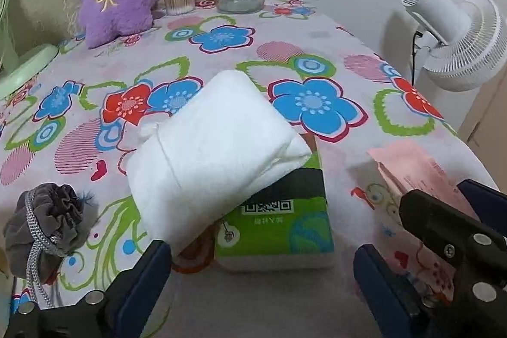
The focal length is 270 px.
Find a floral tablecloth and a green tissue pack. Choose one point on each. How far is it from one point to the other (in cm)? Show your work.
Floral tablecloth: at (301, 52), depth ≈ 27.4 cm
Green tissue pack: at (280, 224), depth ≈ 11.4 cm
Offset in the image plane ≈ 16.1 cm
Depth offset = 27.4 - 11.4 = 16.0 cm
Total distance = √(offset in the image plane² + depth offset²) = √(16.1² + 16.0²) = 22.7 cm
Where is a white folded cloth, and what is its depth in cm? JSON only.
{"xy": [211, 151], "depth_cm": 11.6}
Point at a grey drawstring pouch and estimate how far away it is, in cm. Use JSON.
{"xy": [46, 220], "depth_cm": 10.7}
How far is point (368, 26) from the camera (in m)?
0.585
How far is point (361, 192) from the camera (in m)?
0.156
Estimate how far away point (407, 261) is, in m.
0.125
